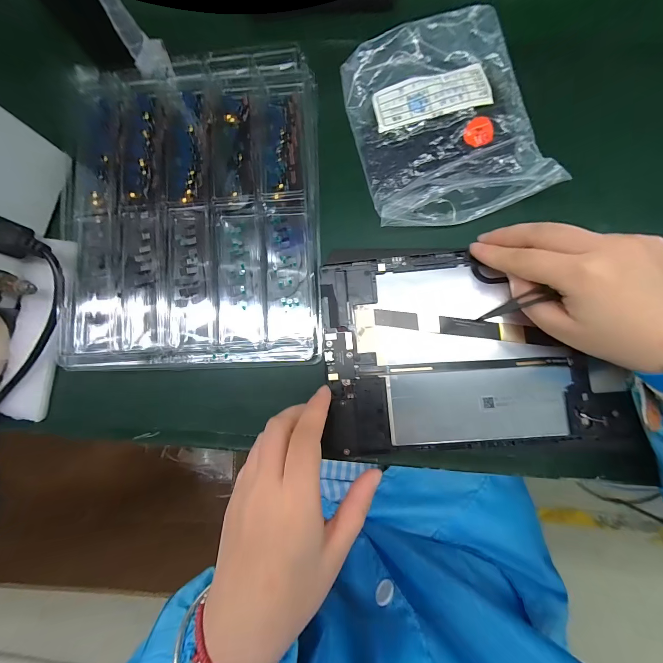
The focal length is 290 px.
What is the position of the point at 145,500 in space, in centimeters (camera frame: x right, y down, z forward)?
(-54.0, 49.3, 85.1)

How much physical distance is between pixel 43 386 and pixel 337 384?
0.844ft

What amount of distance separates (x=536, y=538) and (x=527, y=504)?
0.126ft

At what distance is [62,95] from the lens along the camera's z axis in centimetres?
25.3

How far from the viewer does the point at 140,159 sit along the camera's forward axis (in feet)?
0.850

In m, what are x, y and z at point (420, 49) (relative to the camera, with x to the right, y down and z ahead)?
(0.076, -0.241, 0.249)

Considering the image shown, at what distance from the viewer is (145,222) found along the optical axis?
0.832ft

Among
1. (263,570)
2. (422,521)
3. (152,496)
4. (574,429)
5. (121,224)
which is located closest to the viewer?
(263,570)

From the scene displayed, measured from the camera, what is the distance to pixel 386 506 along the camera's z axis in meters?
0.358

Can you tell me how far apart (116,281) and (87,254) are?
38 millimetres

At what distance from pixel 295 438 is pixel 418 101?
0.936 feet

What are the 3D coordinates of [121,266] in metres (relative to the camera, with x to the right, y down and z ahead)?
(-0.180, -0.056, 0.251)

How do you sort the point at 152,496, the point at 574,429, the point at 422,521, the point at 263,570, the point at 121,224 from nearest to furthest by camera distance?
the point at 263,570 < the point at 574,429 < the point at 121,224 < the point at 422,521 < the point at 152,496

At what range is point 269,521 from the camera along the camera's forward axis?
15.5 cm

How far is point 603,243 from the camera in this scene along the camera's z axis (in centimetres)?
16.5

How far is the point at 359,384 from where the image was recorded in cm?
22.1

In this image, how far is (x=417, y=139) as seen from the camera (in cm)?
25.2

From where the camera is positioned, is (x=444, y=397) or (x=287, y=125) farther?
(x=287, y=125)

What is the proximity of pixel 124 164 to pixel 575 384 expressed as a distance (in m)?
0.409

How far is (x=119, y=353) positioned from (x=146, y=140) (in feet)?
0.625

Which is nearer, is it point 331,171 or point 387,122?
point 387,122

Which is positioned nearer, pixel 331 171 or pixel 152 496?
pixel 331 171

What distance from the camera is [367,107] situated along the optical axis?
260 millimetres
